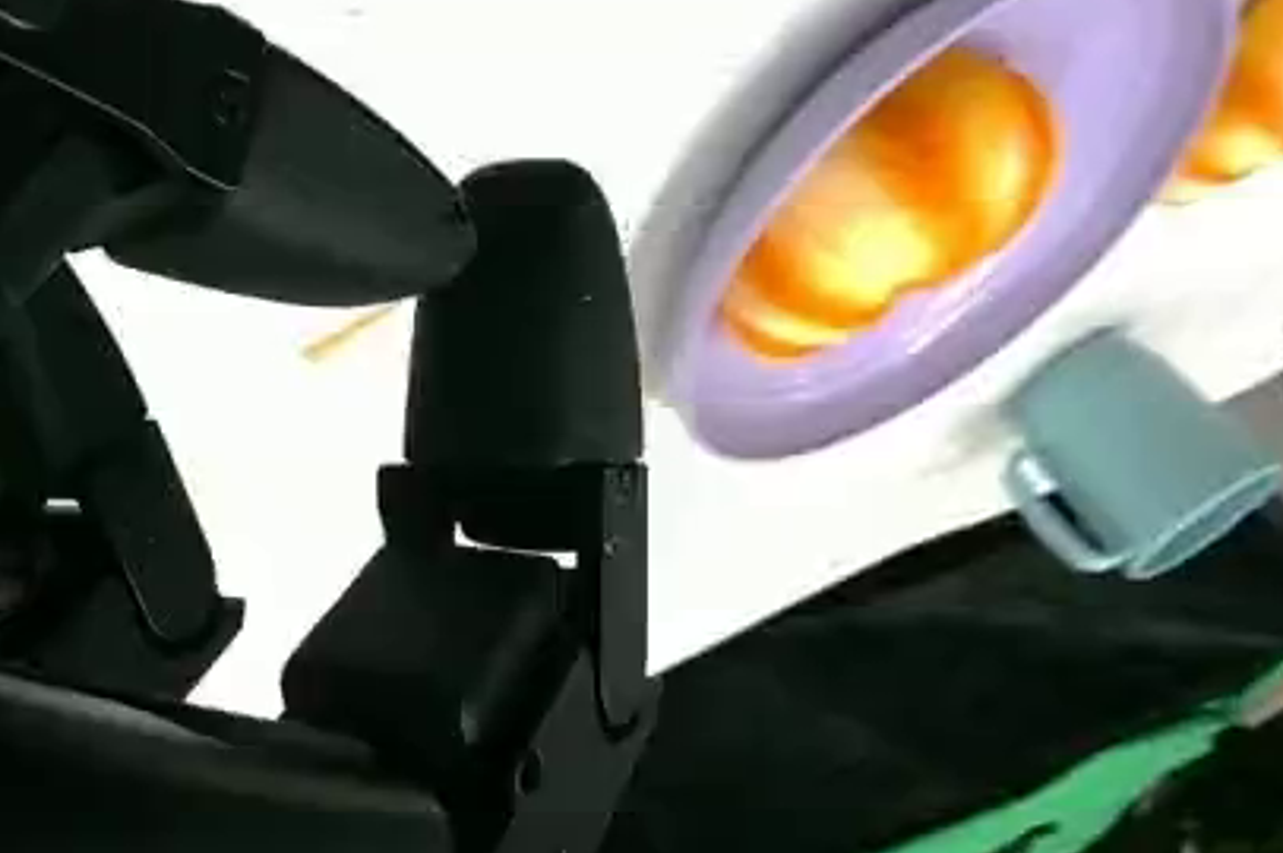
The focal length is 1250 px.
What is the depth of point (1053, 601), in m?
1.10
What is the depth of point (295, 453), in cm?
33.7
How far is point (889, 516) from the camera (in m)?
0.62
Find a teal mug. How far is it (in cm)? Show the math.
Pixel: (1132, 475)
Endpoints: (1033, 375), (1205, 547)
Span in pixels = √((1205 - 1033)² + (547 - 375)²) = 243 px
Physical span ≈ 11.4 cm
Depth = focal length × physical span / span in pixels = 1250 × 11.4 / 243 = 58.6 cm
